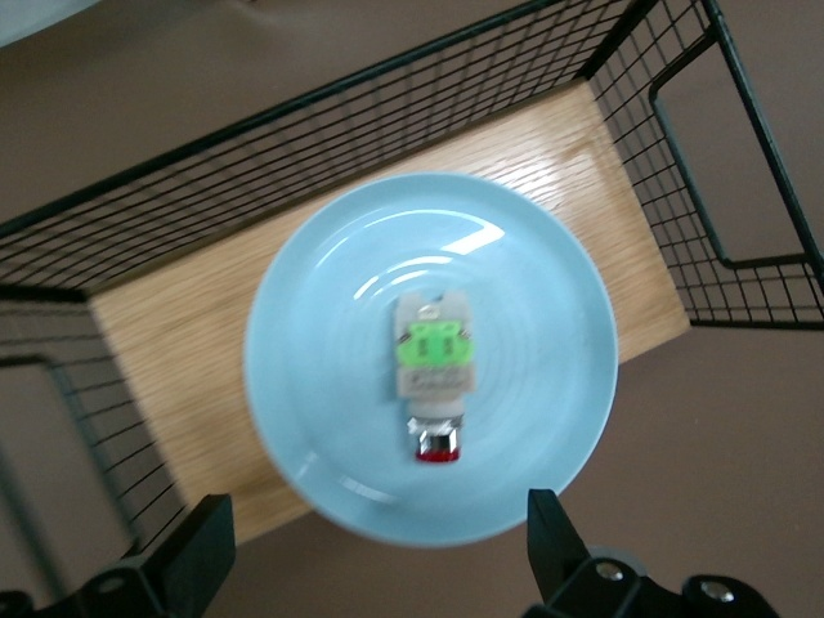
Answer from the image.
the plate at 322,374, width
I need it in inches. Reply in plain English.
The width across the plate at 322,374 works out to 7.3 in.
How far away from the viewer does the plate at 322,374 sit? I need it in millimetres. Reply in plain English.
The distance between the lens and the plate at 322,374 is 260 mm.
